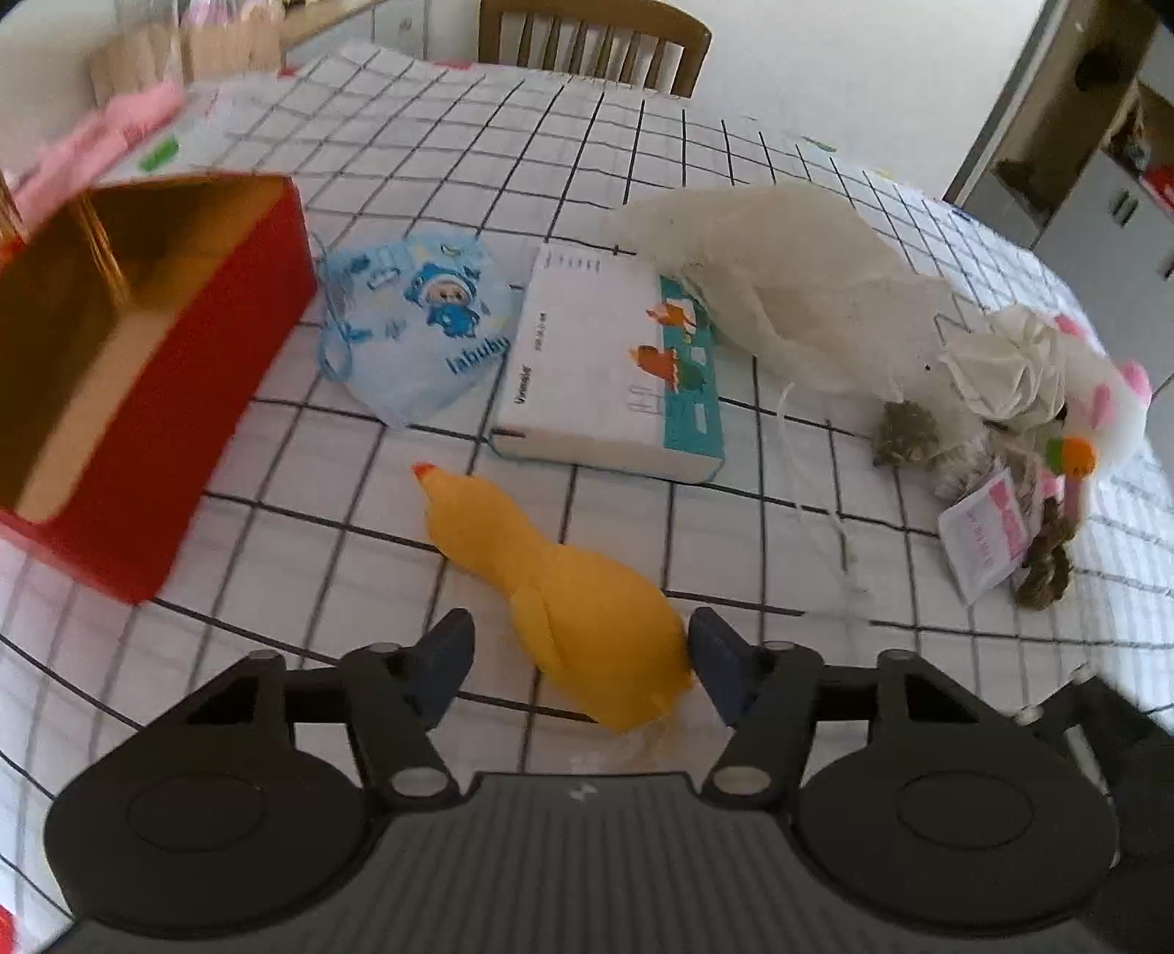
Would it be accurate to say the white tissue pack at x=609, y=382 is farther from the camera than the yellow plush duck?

Yes

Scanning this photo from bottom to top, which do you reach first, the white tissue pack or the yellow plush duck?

The yellow plush duck

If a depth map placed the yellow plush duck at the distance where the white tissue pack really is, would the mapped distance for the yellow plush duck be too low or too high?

Too high

